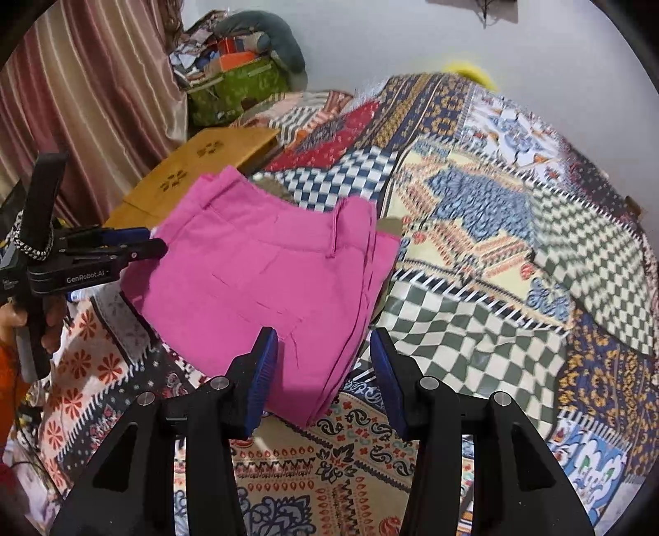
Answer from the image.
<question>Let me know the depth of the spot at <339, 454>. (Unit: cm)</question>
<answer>approx. 12.4 cm</answer>
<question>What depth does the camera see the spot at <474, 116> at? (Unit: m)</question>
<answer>approx. 0.311 m</answer>
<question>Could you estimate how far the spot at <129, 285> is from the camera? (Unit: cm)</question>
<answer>approx. 21.2 cm</answer>
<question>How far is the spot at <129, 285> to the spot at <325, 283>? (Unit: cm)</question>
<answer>approx. 21.0 cm</answer>
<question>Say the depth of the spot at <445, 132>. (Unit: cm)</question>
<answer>approx. 31.2 cm</answer>
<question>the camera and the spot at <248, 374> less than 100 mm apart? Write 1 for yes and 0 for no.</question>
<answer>1</answer>
